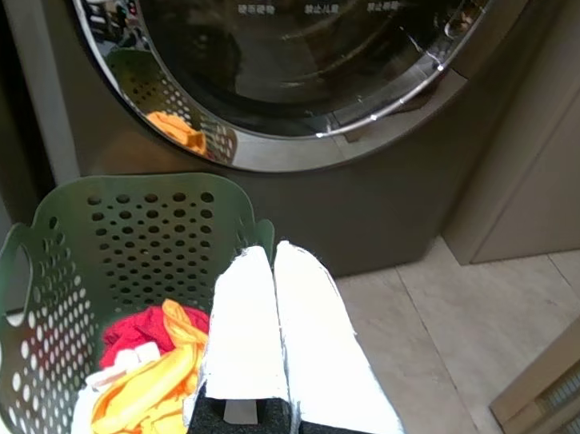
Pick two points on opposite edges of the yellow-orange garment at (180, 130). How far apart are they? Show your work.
Physical size ≈ 8.2 cm
Edge pixels: (154, 113), (205, 147)
Apparent size = sqrt((205 - 154)^2 + (147 - 113)^2) = 61 px
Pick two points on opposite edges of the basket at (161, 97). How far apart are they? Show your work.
Physical size ≈ 21.2 cm
Edge pixels: (111, 51), (231, 162)
Apparent size = sqrt((231 - 111)^2 + (162 - 51)^2) = 163 px
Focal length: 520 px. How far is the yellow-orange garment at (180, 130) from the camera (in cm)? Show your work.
Distance from the camera = focal length * physical size / apparent size = 520 * 8.2 / 61 = 69.9 cm
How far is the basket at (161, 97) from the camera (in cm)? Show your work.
Distance from the camera = focal length * physical size / apparent size = 520 * 21.2 / 163 = 67.6 cm
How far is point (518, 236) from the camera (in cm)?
100.2
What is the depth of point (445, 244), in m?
1.093
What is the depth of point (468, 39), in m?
0.646
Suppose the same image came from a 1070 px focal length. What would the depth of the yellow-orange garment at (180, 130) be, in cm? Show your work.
Distance from the camera = focal length * physical size / apparent size = 1070 * 8.2 / 61 = 143.8 cm
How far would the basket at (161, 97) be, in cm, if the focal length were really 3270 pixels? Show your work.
Distance from the camera = focal length * physical size / apparent size = 3270 * 21.2 / 163 = 425.3 cm
